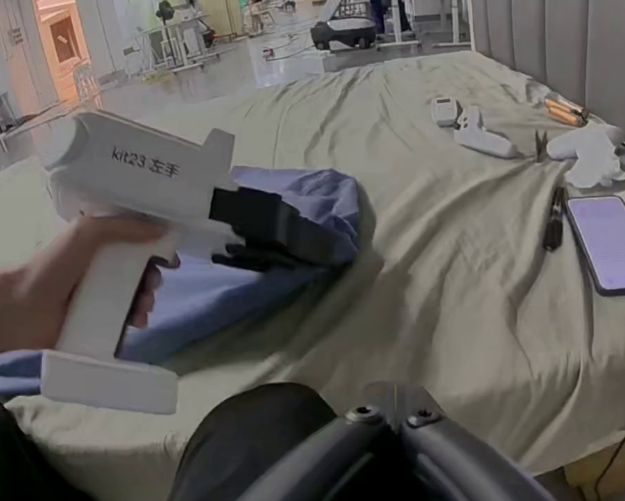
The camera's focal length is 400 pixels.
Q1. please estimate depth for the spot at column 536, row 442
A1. roughly 282 mm

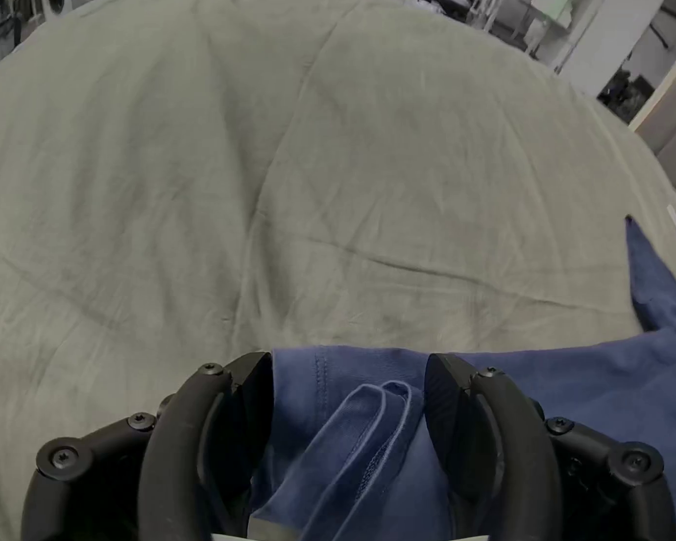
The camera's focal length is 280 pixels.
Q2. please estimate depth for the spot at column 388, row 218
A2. roughly 139 mm

